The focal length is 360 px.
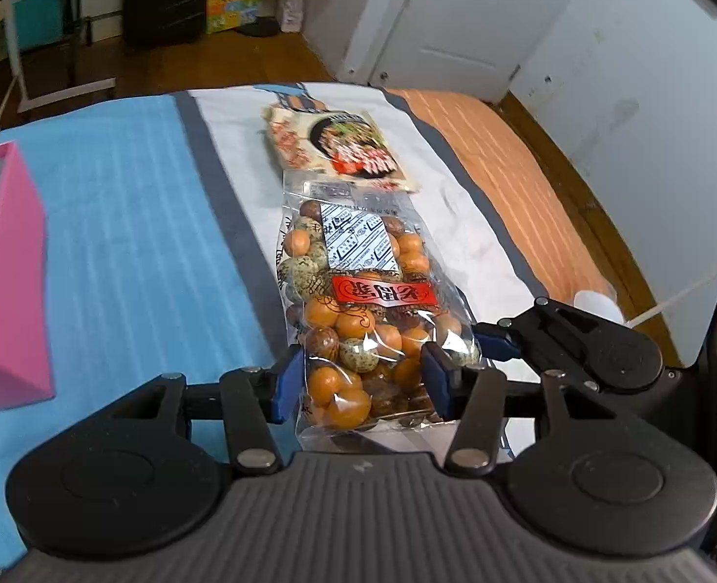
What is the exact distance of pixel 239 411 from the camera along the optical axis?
80 mm

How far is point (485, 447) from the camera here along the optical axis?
0.064 m

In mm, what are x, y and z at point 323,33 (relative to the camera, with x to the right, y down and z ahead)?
(-157, -1131, 1316)

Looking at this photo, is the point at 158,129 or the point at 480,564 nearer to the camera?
the point at 480,564

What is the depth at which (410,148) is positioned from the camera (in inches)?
20.26

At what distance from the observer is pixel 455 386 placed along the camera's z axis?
0.346 ft

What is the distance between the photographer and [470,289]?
0.423 m

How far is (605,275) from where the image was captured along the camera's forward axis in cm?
138.7

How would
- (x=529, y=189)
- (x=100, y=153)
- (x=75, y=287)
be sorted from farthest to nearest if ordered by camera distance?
1. (x=529, y=189)
2. (x=100, y=153)
3. (x=75, y=287)

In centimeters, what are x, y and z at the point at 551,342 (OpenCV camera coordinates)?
(10.0, 2.8, 16.9)

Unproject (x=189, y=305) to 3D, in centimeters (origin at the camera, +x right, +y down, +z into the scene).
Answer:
(-15.8, 1.5, 31.6)

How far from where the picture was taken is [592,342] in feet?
0.514

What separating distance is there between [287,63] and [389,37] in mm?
446

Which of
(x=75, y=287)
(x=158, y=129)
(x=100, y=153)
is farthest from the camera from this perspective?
(x=158, y=129)

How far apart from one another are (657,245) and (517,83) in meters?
1.123

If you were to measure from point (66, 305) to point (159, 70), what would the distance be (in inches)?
49.77

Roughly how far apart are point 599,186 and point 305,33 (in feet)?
5.296

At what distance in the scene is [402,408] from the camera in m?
0.156

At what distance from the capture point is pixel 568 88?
1.376 meters

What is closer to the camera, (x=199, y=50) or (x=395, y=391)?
(x=395, y=391)

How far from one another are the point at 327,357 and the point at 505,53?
189.0cm

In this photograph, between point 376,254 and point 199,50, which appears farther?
point 199,50

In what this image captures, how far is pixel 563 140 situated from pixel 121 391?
195.9 centimetres
